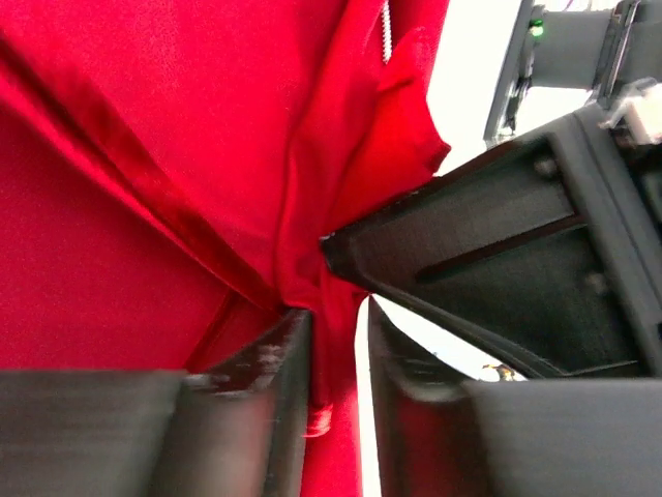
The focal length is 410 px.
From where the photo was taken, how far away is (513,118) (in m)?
0.373

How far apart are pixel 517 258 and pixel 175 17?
103 millimetres

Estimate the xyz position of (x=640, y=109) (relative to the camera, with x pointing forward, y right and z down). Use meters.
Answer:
(0.072, 0.056, -0.026)

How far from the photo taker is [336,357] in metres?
0.136

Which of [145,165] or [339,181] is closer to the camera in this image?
[145,165]

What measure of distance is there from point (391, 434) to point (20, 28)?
0.335ft

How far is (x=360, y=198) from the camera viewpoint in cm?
13.9

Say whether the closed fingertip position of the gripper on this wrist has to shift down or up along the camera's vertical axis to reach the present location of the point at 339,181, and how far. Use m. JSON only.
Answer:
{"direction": "up", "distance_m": 0.044}

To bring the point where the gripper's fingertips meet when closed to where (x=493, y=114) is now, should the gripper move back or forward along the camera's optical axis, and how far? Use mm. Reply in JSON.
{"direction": "forward", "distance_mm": 179}

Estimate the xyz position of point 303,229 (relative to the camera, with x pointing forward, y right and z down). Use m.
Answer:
(0.139, -0.010, -0.008)

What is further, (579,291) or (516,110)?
(516,110)

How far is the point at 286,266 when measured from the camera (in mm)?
134

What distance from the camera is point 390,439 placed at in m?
0.072

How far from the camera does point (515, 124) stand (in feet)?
1.250

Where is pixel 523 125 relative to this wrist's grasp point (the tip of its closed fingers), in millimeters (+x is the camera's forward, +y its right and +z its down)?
(235, 185, -141)

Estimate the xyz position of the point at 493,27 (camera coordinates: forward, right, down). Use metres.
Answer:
(0.289, 0.117, -0.164)

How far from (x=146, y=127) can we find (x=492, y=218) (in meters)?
0.088

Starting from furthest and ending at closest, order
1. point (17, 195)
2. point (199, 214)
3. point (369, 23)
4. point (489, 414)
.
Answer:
point (369, 23) → point (199, 214) → point (17, 195) → point (489, 414)

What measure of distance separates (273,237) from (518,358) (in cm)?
8.1

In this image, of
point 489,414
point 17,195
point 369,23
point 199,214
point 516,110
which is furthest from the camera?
point 516,110

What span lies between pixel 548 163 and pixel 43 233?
113 mm

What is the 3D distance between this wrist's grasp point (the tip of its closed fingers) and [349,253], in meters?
0.028

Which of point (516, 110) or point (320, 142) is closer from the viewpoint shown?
point (320, 142)

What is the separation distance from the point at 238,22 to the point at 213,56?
13 millimetres

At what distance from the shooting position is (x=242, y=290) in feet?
0.409

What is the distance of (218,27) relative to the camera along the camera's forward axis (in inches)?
4.21

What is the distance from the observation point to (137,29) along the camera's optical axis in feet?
0.300
